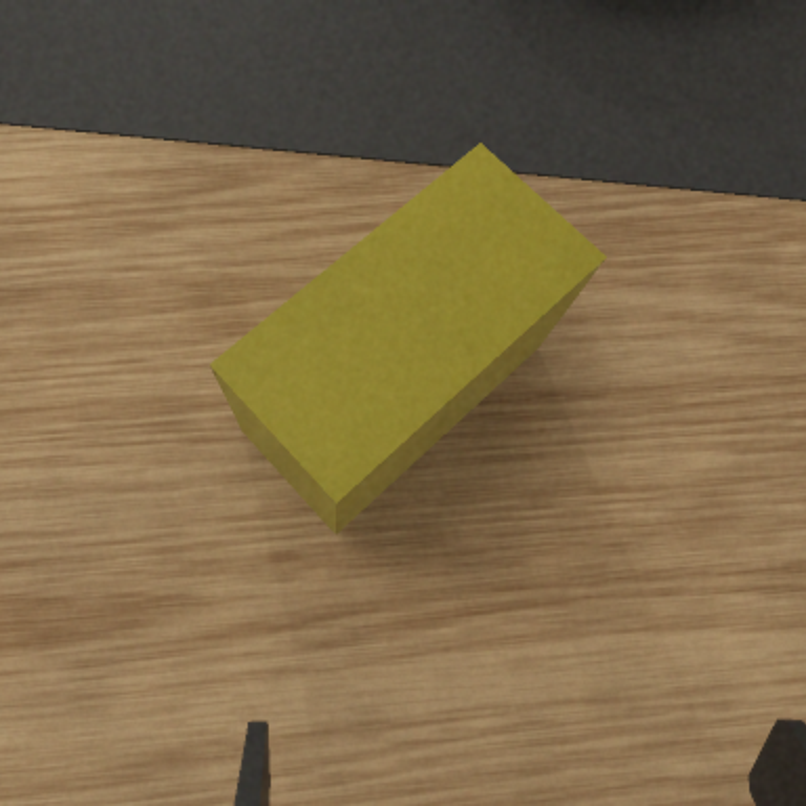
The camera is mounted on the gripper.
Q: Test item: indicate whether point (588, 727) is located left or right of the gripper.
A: Right
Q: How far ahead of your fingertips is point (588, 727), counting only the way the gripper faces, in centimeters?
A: 8.9 cm
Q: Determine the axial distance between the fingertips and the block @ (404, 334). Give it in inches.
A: 4.7 in
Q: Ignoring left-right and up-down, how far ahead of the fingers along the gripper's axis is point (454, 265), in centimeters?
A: 13.5 cm
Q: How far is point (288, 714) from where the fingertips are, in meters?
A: 0.155 m
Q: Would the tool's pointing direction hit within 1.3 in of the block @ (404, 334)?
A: Yes
